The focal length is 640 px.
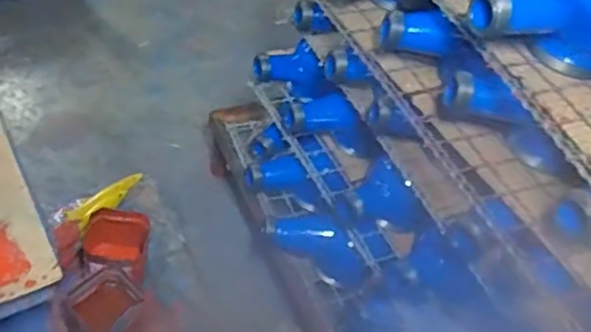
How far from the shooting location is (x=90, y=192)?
98.3 centimetres

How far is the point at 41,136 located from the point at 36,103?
0.273ft

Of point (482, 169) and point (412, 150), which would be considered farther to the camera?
point (412, 150)

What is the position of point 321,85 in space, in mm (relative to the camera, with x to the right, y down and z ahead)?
(32, -112, 905)

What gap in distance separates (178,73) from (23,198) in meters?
0.562

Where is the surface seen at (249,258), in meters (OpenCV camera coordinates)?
(-0.078, 0.149, 1.045)

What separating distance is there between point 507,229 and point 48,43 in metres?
0.929

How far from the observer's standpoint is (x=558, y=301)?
57.7 cm

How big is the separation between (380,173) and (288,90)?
224 millimetres

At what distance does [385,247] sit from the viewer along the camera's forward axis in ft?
2.657

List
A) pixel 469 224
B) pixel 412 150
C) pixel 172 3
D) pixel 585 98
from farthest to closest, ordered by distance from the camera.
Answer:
pixel 172 3, pixel 412 150, pixel 469 224, pixel 585 98

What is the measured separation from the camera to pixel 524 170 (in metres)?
0.643

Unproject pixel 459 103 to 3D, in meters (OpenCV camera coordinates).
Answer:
(0.146, -0.058, 0.614)

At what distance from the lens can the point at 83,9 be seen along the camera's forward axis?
1.249 m

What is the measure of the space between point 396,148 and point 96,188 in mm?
487

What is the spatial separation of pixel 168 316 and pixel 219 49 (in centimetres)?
56.0

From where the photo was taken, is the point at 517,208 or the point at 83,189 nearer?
the point at 517,208

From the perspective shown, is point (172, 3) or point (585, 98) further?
point (172, 3)

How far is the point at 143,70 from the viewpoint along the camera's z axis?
116.9 cm

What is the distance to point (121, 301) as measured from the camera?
82.3 centimetres

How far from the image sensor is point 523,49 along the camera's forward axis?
1.983ft

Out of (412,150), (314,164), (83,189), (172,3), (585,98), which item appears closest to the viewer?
(585,98)

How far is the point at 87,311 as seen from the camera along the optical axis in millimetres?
803
